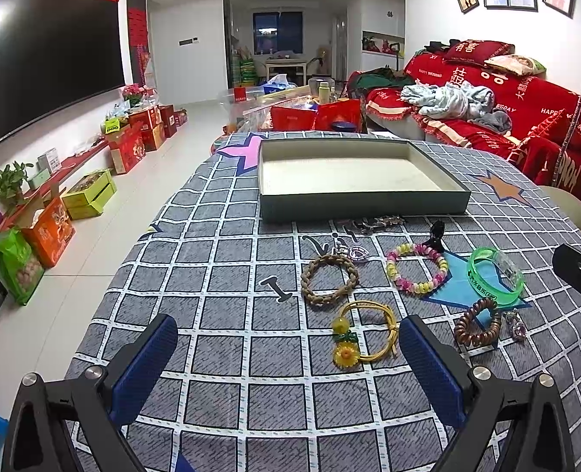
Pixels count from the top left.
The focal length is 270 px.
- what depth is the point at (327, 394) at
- About 15.2 centimeters.
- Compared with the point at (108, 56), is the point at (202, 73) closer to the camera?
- Nope.
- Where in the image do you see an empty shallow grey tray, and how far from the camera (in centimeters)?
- (364, 206), 30.4 centimeters
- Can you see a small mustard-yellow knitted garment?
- Nope.
